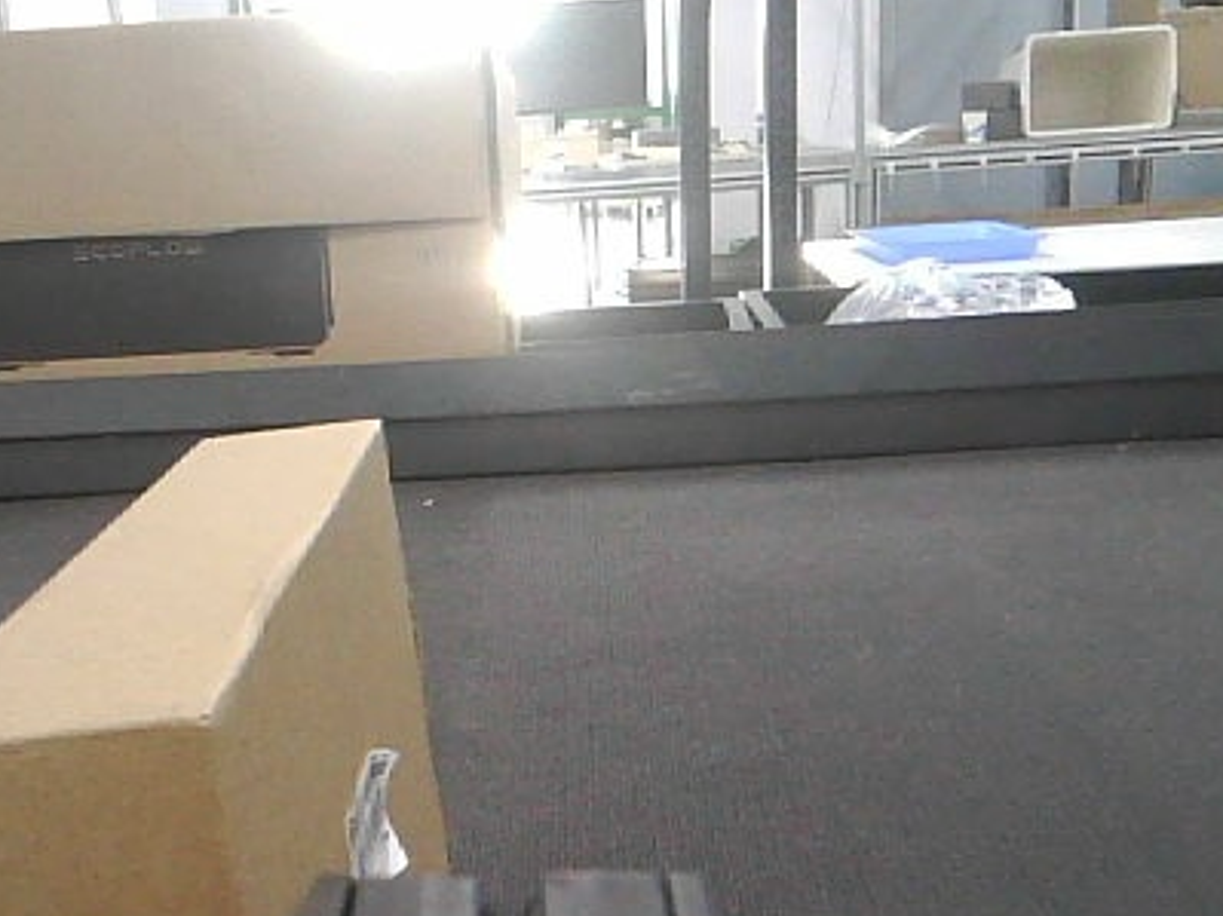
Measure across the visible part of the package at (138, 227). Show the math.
Physical span ≈ 21.8 cm
Edge pixels: (129, 27), (146, 373)
Span in the image = √((146 − 129)² + (373 − 27)²) = 346 px
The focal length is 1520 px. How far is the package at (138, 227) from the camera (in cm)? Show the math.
Distance from the camera = focal length × physical span / span in the image = 1520 × 21.8 / 346 = 95.8 cm
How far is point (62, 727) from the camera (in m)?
0.218
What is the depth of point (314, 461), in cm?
39.4
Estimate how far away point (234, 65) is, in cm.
95.2
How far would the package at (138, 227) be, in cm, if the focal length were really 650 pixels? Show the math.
Distance from the camera = focal length × physical span / span in the image = 650 × 21.8 / 346 = 41.0 cm
